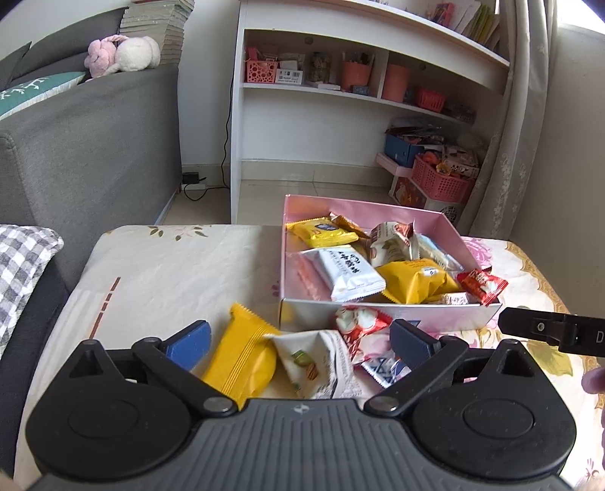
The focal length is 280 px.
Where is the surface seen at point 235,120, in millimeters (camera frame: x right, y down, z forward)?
(-171, -360, 665)

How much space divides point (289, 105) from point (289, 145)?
17.9 centimetres

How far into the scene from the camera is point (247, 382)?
0.589 feet

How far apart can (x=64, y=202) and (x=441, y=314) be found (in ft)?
1.77

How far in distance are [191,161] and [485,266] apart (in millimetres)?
1071

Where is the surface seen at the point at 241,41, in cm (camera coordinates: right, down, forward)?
(-14.1, -52.0, 52.2)

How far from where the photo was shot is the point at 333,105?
1026mm

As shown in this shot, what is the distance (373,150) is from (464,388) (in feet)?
4.14

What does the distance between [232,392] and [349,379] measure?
0.09m

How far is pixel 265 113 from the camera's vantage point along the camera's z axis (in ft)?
3.32

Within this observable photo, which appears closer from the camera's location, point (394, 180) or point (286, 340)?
point (286, 340)

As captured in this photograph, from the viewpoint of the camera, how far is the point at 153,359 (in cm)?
7.6

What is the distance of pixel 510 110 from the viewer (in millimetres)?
588

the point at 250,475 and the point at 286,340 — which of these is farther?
the point at 286,340

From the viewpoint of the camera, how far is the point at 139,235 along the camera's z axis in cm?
34.1

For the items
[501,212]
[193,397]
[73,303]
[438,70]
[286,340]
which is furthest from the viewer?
[438,70]

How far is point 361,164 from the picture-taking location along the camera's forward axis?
121.6 cm

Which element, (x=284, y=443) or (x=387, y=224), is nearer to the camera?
(x=284, y=443)

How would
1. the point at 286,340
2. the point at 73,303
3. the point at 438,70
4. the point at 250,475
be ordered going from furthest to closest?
the point at 438,70
the point at 73,303
the point at 286,340
the point at 250,475

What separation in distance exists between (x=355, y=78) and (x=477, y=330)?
3.048 feet

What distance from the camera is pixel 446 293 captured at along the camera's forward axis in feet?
0.95

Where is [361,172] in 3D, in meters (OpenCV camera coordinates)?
(0.281, -0.391, 1.233)

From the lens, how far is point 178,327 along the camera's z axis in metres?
0.24
